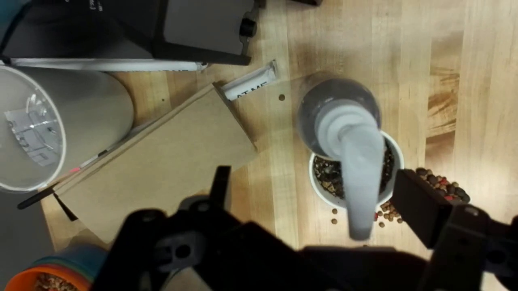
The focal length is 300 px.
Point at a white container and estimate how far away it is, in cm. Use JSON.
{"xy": [69, 106], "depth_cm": 22.8}
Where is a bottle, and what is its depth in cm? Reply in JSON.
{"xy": [338, 120], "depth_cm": 12.3}
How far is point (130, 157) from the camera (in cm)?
31.6
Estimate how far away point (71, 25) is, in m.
0.28
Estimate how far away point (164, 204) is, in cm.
33.2
